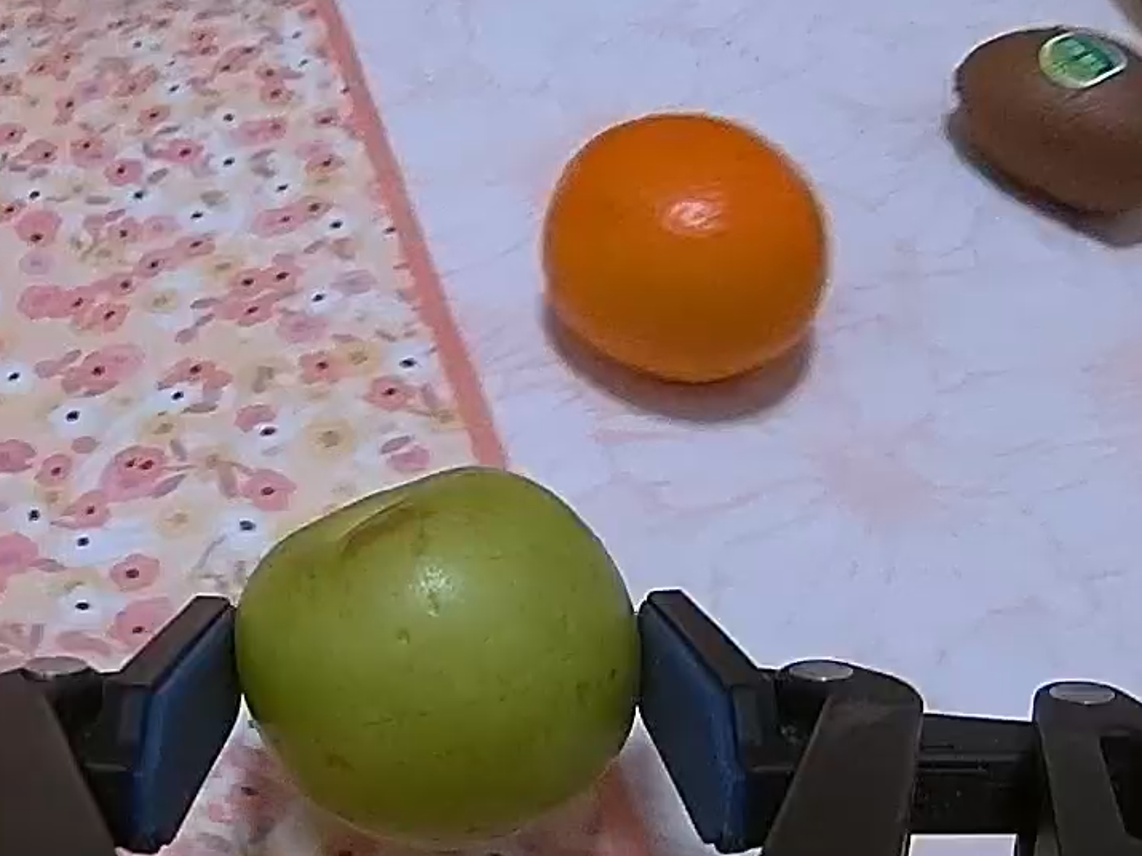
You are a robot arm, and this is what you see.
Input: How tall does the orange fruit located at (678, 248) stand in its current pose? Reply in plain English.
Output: Its top is 0.041 m up.
